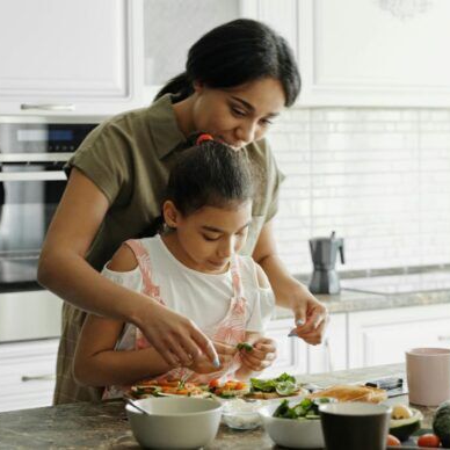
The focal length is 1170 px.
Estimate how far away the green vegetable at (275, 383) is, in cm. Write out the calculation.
Opposite edges: (250, 390), (297, 382)
Real size ≈ 8.0 cm
Size in pixels = √((297 - 250)² + (390 - 382)²) = 48 px
Depth = focal length × real size / size in pixels = 1170 × 8.0 / 48 = 195.0 cm
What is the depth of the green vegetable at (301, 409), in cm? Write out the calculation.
Opposite edges: (280, 402), (329, 401)
Real size ≈ 7.3 cm
Size in pixels = √((329 - 280)² + (402 - 401)²) = 49 px
Depth = focal length × real size / size in pixels = 1170 × 7.3 / 49 = 174.3 cm
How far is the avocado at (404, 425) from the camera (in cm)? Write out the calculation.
Opposite edges: (390, 434), (420, 411)
Real size ≈ 5.4 cm
Size in pixels = √((420 - 390)² + (434 - 411)²) = 38 px
Depth = focal length × real size / size in pixels = 1170 × 5.4 / 38 = 166.3 cm
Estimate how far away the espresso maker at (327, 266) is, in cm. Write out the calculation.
Opposite edges: (333, 230), (333, 295)
Real size ≈ 22.5 cm
Size in pixels = 295 - 230 = 65 px
Depth = focal length × real size / size in pixels = 1170 × 22.5 / 65 = 405.0 cm
